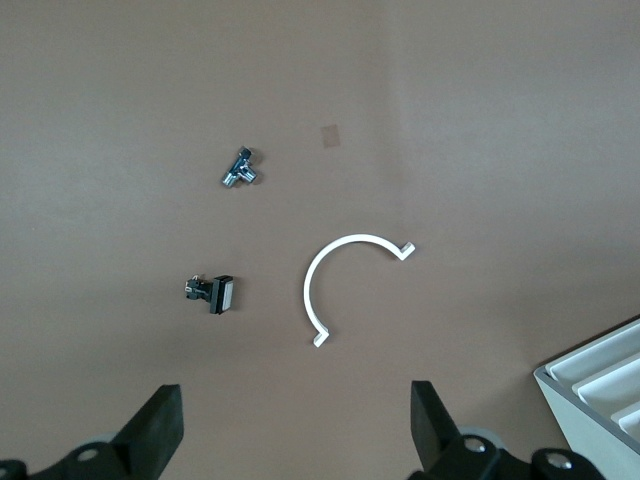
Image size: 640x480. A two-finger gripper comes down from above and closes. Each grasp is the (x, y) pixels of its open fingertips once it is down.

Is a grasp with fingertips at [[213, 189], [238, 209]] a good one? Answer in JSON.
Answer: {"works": false, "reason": "misses"}

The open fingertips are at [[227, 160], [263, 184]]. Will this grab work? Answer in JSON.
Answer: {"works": true}

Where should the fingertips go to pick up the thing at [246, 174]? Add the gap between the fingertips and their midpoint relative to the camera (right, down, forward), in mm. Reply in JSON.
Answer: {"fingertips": [[228, 161], [262, 181]], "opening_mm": 55, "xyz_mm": [-109, -102, 542]}

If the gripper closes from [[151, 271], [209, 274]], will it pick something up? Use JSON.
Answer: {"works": false, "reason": "slips"}

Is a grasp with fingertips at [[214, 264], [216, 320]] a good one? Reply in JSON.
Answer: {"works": true}

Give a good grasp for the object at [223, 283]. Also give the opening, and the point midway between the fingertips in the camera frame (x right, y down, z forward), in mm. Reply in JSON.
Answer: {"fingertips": [[210, 268], [210, 316]], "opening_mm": 69, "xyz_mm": [-161, 69, 552]}

